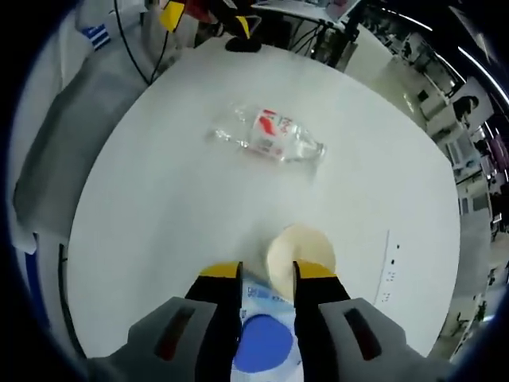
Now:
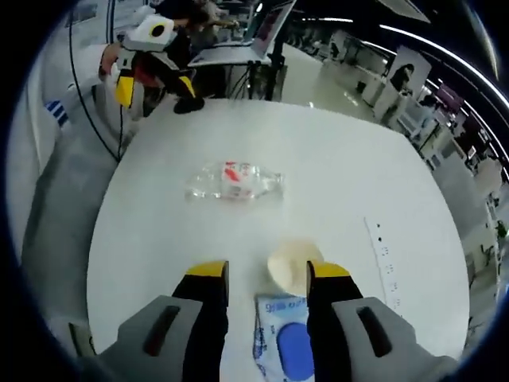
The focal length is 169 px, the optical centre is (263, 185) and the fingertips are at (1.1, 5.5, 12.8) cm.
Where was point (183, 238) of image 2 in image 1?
[189, 181]
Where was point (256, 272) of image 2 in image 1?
[253, 248]
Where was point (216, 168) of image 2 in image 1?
[251, 112]
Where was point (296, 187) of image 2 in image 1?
[332, 167]
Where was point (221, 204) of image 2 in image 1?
[244, 155]
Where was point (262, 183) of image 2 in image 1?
[298, 147]
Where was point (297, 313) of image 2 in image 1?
[278, 307]
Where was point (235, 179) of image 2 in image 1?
[270, 132]
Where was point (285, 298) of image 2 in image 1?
[269, 288]
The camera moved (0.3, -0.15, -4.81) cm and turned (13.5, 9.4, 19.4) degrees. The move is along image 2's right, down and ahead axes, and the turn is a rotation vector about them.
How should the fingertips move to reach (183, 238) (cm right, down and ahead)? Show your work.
In image 1: (189, 181)
Lens distortion: too large to triangulate
Depth ≈ 24.1 cm
Right of the camera ≈ -13.0 cm
Down from the camera ≈ 8.5 cm
Offset = (right, down, depth) - fingertips = (-13.0, 8.5, 24.1) - (1.1, 5.5, 12.8) = (-14.1, 3.0, 11.3) cm
Between the fingers? no
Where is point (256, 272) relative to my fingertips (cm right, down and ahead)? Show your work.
In image 1: (253, 248)
Lens distortion: too large to triangulate
Depth ≈ 22.8 cm
Right of the camera ≈ -1.1 cm
Down from the camera ≈ 13.0 cm
Offset = (right, down, depth) - fingertips = (-1.1, 13.0, 22.8) - (1.1, 5.5, 12.8) = (-2.2, 7.5, 10.0) cm
Between the fingers? no
